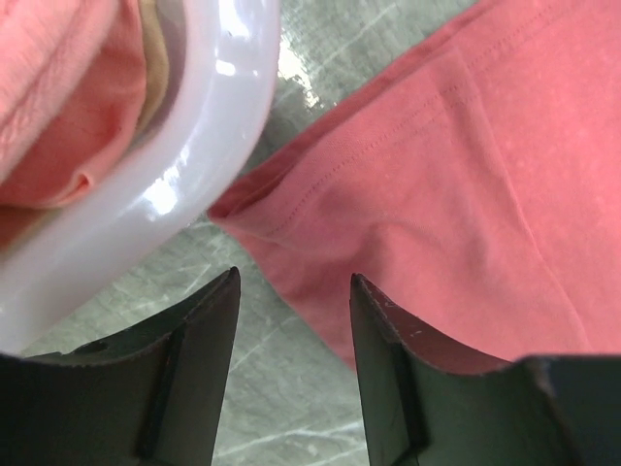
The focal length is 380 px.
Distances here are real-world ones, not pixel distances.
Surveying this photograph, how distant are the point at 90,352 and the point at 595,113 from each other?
218 millimetres

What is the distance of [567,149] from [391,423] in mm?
168

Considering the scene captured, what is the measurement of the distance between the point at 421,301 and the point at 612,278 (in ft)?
0.358

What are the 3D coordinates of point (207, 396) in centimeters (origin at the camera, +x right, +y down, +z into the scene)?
(-2.8, 4.4, 10.4)

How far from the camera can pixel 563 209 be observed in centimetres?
18.9

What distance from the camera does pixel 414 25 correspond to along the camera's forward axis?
0.510 feet

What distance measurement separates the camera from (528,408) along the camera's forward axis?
0.035m

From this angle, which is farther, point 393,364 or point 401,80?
point 401,80

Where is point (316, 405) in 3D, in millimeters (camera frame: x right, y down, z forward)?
(4, 95, 212)

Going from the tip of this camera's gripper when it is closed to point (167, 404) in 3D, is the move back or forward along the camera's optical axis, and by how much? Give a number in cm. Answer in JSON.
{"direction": "back", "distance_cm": 7.3}

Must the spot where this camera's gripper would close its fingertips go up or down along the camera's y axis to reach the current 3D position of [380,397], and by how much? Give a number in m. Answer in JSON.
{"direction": "down", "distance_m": 0.019}

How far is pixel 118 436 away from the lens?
0.062m

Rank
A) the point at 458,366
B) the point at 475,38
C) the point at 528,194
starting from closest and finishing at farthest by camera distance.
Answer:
the point at 458,366 → the point at 475,38 → the point at 528,194

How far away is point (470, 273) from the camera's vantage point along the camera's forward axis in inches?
7.57

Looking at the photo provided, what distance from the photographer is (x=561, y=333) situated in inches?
8.33

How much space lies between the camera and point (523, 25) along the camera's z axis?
159 mm

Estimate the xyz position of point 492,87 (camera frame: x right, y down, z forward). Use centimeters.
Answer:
(8.1, -6.5, 16.6)

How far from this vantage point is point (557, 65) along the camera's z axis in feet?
0.545

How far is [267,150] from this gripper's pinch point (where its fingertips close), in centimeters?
5.8

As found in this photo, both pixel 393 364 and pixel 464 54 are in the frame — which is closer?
pixel 393 364

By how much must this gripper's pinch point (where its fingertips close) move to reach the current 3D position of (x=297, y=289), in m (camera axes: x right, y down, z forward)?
(0.000, 0.009, 0.036)

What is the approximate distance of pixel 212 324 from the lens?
107 mm

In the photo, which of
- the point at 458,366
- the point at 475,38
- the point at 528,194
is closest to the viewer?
the point at 458,366

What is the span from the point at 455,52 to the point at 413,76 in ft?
0.066

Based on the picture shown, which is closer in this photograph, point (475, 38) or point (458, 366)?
point (458, 366)

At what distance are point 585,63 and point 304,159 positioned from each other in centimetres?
13.3

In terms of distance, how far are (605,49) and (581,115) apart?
0.028 metres
